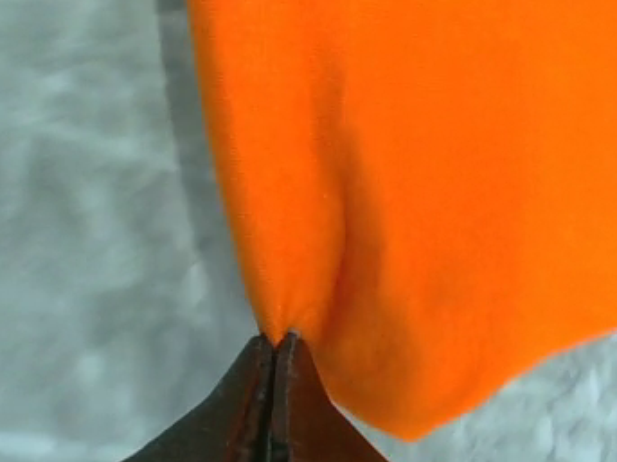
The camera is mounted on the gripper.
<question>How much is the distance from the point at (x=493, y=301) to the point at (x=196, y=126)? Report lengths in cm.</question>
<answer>approximately 8.3 centimetres</answer>
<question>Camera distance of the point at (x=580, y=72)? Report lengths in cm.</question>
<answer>approximately 16.1 centimetres</answer>
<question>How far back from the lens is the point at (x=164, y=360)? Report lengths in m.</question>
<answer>approximately 0.173 metres</answer>
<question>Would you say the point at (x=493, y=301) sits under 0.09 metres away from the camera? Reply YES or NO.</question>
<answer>NO</answer>
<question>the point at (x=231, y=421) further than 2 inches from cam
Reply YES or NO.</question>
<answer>YES</answer>
